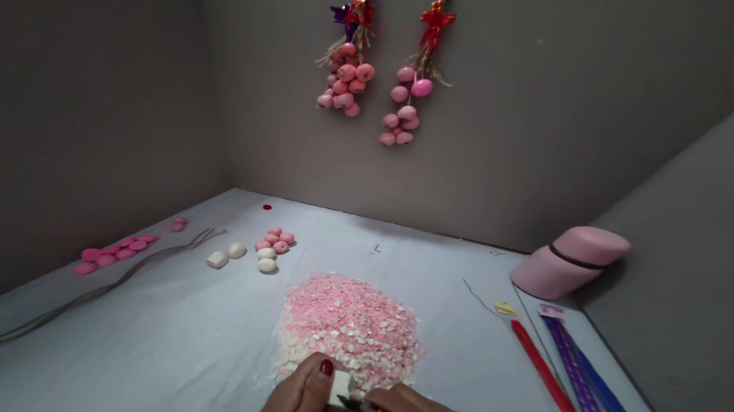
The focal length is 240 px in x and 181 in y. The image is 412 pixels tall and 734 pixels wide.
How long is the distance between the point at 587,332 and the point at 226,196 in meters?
0.775

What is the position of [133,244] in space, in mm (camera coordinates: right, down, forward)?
(-408, 90, 347)

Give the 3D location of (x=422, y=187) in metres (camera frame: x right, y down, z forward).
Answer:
(0.113, -0.052, 0.533)

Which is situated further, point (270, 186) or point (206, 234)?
point (270, 186)

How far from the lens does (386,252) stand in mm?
488

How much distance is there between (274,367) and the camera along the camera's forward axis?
247 millimetres

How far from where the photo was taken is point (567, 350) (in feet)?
1.211

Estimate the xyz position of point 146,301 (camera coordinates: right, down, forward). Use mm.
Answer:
(-304, 177, 273)

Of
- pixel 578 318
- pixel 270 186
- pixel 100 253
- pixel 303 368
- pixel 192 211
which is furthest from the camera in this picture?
pixel 270 186

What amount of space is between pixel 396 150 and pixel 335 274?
341 millimetres

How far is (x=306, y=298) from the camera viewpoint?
326 millimetres

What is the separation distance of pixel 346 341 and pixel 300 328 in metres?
0.063

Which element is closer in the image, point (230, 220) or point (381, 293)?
point (381, 293)

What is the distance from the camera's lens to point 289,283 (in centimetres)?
35.9

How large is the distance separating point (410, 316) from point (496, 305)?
0.528 feet

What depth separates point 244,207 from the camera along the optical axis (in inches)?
21.33

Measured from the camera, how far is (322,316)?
0.299 m

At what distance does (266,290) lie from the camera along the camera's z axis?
1.104ft

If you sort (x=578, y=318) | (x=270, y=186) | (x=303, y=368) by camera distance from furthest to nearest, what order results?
1. (x=270, y=186)
2. (x=578, y=318)
3. (x=303, y=368)

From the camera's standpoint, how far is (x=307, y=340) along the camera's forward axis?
0.279 meters

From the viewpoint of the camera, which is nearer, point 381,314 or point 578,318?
point 381,314

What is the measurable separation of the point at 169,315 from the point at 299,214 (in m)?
0.352

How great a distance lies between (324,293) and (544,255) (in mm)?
372
